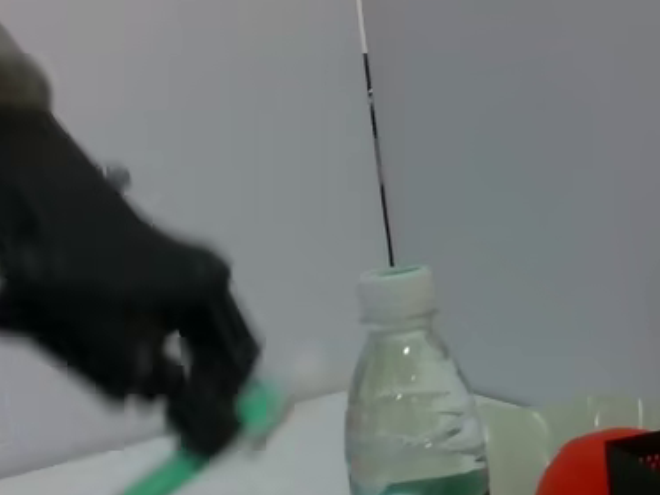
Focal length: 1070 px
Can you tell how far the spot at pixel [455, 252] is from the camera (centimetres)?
Its depth is about 91.9 cm.
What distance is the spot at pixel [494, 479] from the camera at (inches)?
Depth: 24.9 in.
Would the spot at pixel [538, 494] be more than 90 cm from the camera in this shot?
No
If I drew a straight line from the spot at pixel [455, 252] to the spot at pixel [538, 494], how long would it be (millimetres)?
They're about 402 mm apart.
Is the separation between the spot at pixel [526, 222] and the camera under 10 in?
No
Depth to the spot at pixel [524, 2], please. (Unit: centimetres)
The camera is 77.6 cm from the spot at pixel [524, 2].
